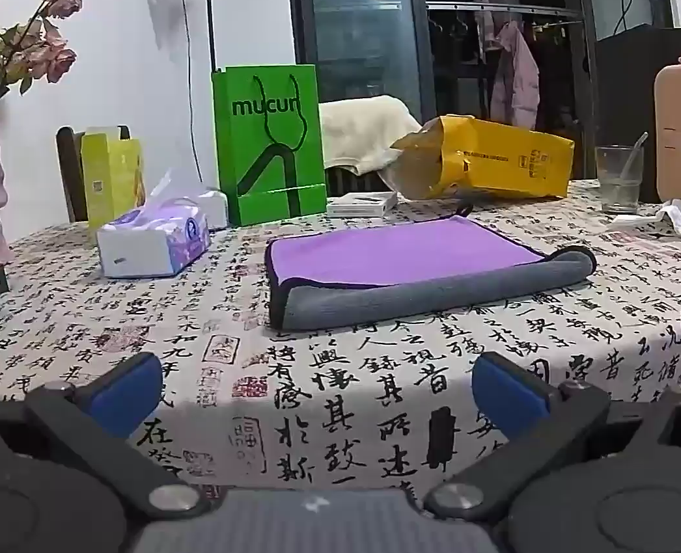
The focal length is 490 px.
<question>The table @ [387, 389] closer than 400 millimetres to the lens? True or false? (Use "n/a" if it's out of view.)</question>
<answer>true</answer>
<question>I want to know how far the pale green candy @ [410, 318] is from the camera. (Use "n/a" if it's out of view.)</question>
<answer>n/a</answer>
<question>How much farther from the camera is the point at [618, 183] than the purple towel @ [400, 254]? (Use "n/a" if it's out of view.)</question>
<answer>124 millimetres</answer>
